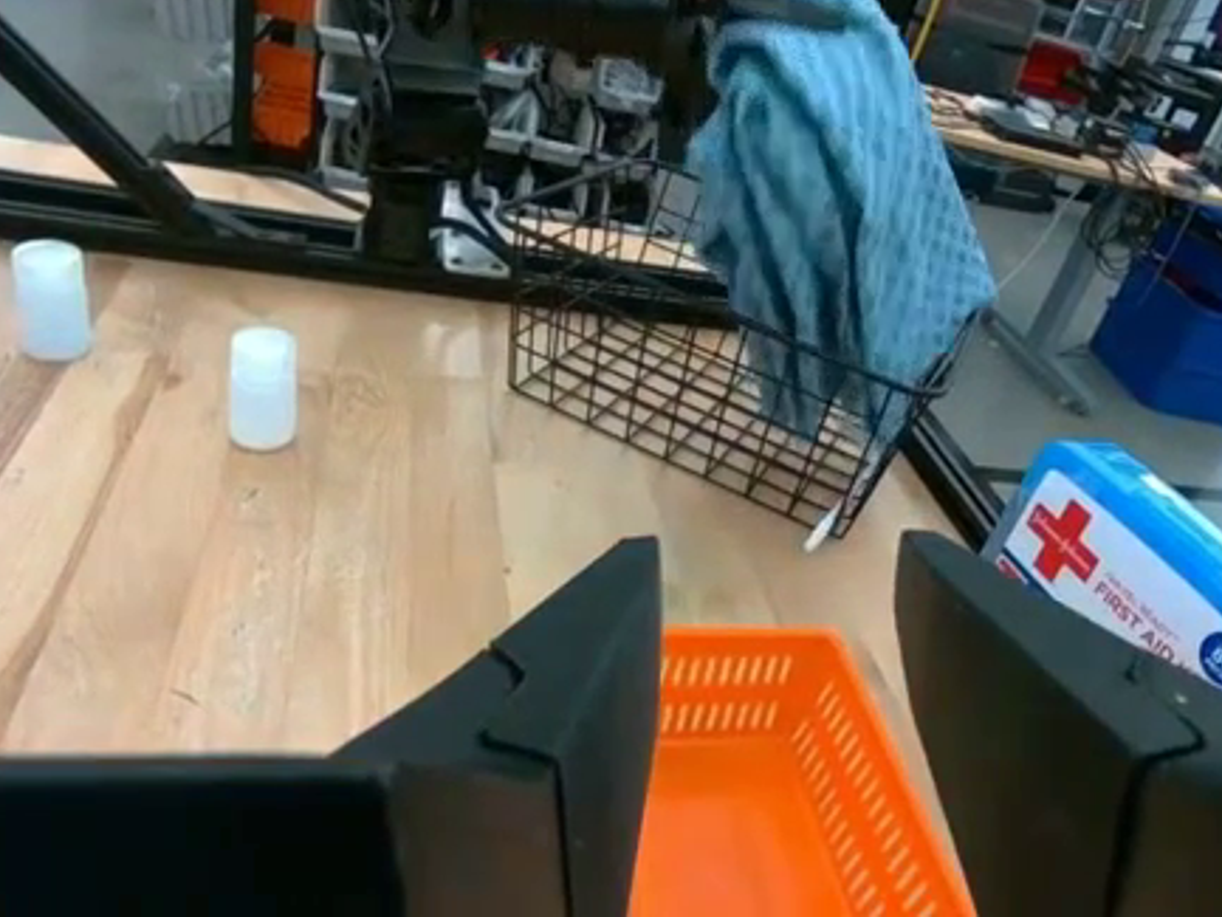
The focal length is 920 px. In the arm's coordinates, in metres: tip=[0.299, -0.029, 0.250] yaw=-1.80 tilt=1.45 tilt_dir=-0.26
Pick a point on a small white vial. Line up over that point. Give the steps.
Small white vial: at (261, 390)
Going straight down, the gripper lands: below the image
Gap right in the image: about -0.197 m
Gap up in the image: about 0.338 m
Image right, in the arm's axes = (cos(yaw), sin(yaw)) = (cos(-1.80), sin(-1.80)) = (-0.227, -0.974)
Image up, in the arm's axes = (-sin(yaw), cos(yaw)) = (0.974, -0.227)
Move = gap right * image right + gap up * image up = -0.197 * (-0.227, -0.974) + 0.338 * (0.974, -0.227) = (0.374, 0.115) m
Goal = tip + move = (0.299, -0.029) + (0.374, 0.115) = (0.673, 0.086) m
Distance to move = sqrt(0.374^2 + 0.115^2) = 0.391 m
Lined up before the move (within 0.02 m)? 0.391 >= 0.02, so no
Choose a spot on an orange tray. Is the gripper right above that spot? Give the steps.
Orange tray: at (785, 830)
Going straight down, the gripper lands: below the image
Gap right in the image: about 0.085 m
Gap up in the image: about 0.164 m
Image right, in the arm's axes = (cos(yaw), sin(yaw)) = (cos(-1.80), sin(-1.80)) = (-0.227, -0.974)
Image up, in the arm's axes = (-sin(yaw), cos(yaw)) = (0.974, -0.227)
Move = gap right * image right + gap up * image up = 0.085 * (-0.227, -0.974) + 0.164 * (0.974, -0.227) = (0.140, -0.120) m
Goal = tip + move = (0.299, -0.029) + (0.140, -0.120) = (0.439, -0.149) m
Distance to move = sqrt(0.140^2 + (-0.120)^2) = 0.184 m
Lined up (within 0.02 m)? 0.184 >= 0.02, so no
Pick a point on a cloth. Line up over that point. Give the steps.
Cloth: at (836, 238)
Going straight down, the gripper lands: below the image
Gap right in the image: about 0.083 m
Gap up in the image: about 0.391 m
Image right, in the arm's axes = (cos(yaw), sin(yaw)) = (cos(-1.80), sin(-1.80)) = (-0.227, -0.974)
Image up, in the arm's axes = (-sin(yaw), cos(yaw)) = (0.974, -0.227)
Move = gap right * image right + gap up * image up = 0.083 * (-0.227, -0.974) + 0.391 * (0.974, -0.227) = (0.362, -0.170) m
Goal = tip + move = (0.299, -0.029) + (0.362, -0.170) = (0.661, -0.199) m
Distance to move = sqrt(0.362^2 + (-0.170)^2) = 0.400 m
Lined up before the move (within 0.02 m)? 0.400 >= 0.02, so no
